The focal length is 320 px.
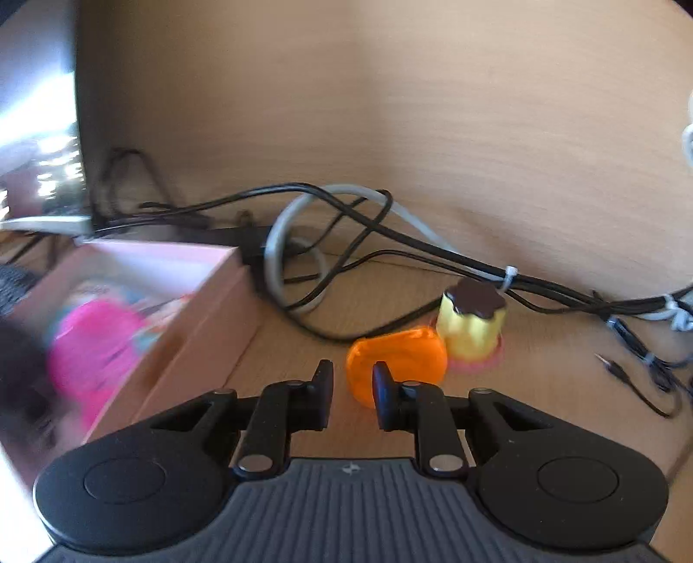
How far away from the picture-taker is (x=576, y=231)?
204mm

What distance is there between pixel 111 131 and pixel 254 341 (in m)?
0.365

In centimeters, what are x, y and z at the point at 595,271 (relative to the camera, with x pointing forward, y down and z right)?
(21.2, -1.9, 20.2)

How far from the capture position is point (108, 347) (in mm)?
156

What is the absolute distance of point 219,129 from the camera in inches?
10.32

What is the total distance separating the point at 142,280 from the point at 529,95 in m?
0.331

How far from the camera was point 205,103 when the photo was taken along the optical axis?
248 millimetres

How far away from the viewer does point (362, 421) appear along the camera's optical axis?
0.569 ft

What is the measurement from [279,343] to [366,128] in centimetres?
17.2

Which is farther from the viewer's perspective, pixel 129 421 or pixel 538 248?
pixel 538 248

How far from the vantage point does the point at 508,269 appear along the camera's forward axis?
0.698 feet

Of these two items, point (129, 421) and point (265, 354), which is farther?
point (265, 354)

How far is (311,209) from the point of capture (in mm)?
279

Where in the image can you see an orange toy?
(399, 361)

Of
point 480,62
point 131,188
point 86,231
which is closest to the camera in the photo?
point 480,62

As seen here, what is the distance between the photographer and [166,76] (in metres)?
0.237

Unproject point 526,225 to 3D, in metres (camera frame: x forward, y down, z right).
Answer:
(0.220, -0.053, 0.134)

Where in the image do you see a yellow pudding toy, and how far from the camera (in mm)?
(469,326), 190 mm

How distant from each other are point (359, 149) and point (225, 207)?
0.481 feet
